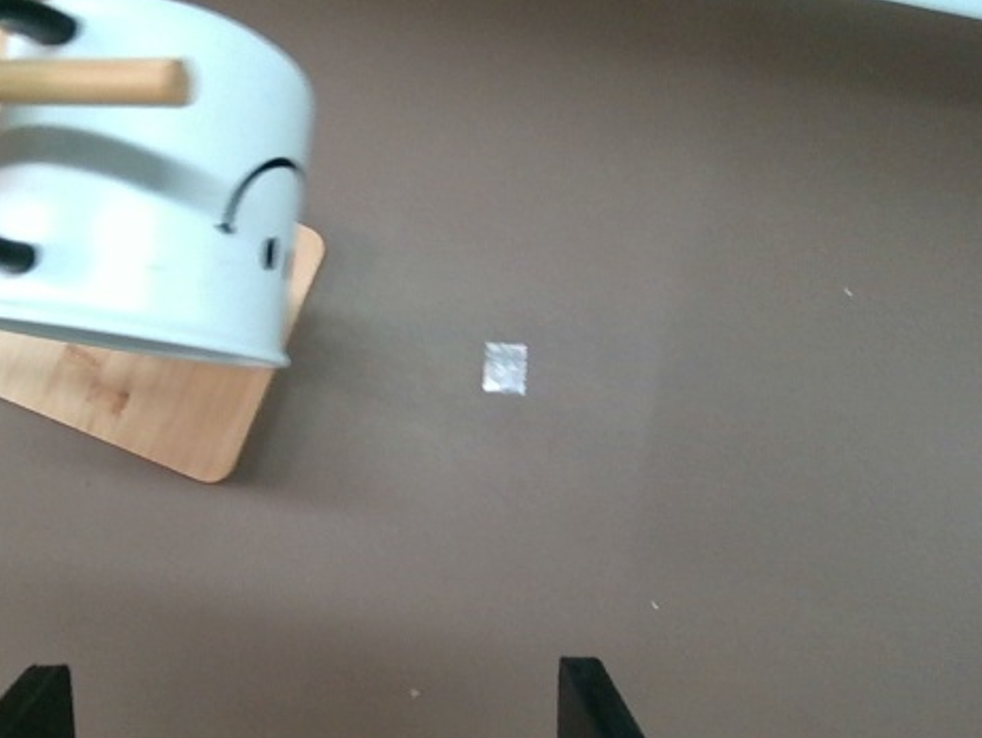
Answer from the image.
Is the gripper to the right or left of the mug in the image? Right.
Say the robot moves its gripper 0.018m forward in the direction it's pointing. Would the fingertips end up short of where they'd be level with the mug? Yep.
